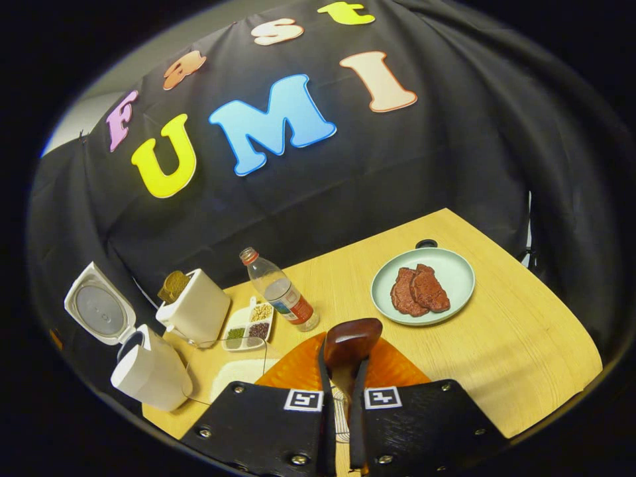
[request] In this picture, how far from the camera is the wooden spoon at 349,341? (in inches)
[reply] About 3.5 in from the camera.
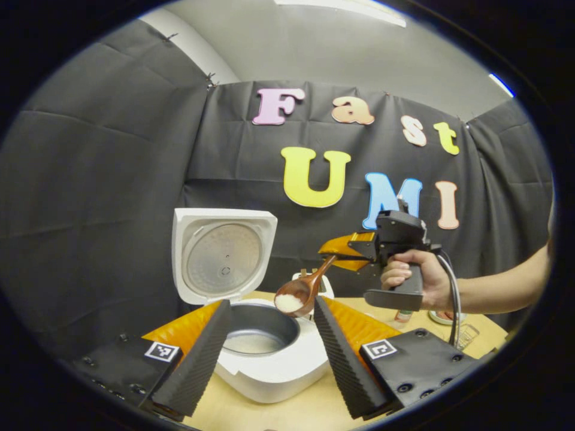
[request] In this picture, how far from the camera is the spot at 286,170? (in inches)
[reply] About 37.0 in from the camera.
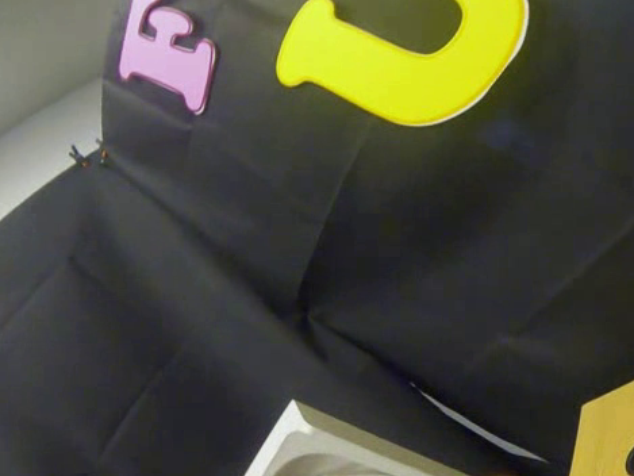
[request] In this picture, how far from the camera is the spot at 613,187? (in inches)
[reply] About 16.3 in from the camera.
